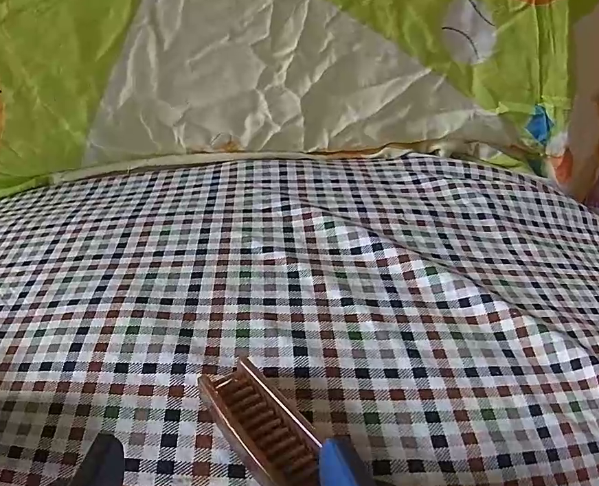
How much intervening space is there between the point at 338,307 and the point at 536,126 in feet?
1.066

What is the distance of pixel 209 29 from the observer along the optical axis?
0.305m

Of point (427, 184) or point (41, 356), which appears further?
point (427, 184)

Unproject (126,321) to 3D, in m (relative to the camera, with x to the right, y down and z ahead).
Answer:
(-0.088, 0.039, 0.199)

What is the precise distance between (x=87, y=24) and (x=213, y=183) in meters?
0.172

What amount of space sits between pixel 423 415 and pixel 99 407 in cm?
13.9

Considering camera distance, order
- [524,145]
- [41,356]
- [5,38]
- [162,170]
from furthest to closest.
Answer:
[524,145] → [162,170] → [5,38] → [41,356]

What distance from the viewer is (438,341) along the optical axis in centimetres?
19.9

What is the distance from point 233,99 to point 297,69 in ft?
0.196

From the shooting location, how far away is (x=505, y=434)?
0.153m

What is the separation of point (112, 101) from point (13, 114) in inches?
3.52

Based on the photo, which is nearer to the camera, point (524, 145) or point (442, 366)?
point (442, 366)

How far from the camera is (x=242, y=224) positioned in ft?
0.929

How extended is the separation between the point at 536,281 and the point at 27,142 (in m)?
0.412

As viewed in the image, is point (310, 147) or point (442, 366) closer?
point (442, 366)

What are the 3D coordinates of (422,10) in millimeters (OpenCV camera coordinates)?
(116, -209, 324)

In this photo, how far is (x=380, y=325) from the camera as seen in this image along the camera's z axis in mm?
207

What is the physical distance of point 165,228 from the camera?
281mm

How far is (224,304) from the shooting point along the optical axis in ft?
0.710

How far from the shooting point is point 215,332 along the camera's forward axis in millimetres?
197

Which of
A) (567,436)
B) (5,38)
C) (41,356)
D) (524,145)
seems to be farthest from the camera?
(524,145)

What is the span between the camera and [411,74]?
0.353 meters

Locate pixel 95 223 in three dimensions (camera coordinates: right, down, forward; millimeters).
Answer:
(-148, -19, 288)
